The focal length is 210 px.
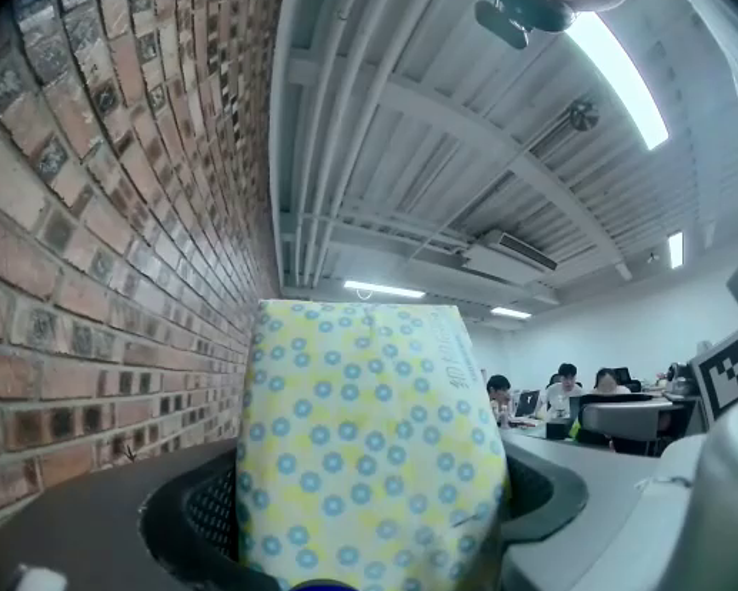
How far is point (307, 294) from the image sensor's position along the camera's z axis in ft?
10.82

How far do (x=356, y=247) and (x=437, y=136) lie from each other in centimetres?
140.8

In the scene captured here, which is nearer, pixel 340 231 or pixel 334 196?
pixel 334 196

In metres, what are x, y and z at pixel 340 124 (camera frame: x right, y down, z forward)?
(-0.162, -1.001, 1.099)

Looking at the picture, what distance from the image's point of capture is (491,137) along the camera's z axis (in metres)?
1.20

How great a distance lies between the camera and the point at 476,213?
7.392 ft

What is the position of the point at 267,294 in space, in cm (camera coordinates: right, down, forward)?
(-97.7, -2.0, 196.8)

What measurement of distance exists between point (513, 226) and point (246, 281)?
2882 mm

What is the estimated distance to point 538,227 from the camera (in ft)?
7.58

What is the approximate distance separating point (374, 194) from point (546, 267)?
2.47 m

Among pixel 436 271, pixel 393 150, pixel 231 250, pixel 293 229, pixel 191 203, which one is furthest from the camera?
pixel 436 271

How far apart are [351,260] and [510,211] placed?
2204 millimetres

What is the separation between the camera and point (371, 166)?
186.0 centimetres

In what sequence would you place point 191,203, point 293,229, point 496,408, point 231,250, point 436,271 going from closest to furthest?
point 191,203
point 231,250
point 496,408
point 293,229
point 436,271

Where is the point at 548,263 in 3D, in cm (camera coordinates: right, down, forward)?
(245.0, -50.0, 246.2)

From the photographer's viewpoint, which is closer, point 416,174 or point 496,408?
point 496,408

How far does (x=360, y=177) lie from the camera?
1.98m

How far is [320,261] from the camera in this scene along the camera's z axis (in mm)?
2603

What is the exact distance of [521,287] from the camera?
330.7 centimetres

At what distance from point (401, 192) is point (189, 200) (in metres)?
2.02

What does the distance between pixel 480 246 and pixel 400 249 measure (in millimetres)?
950

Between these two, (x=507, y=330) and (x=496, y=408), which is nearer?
(x=496, y=408)

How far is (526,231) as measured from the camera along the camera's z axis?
7.942ft
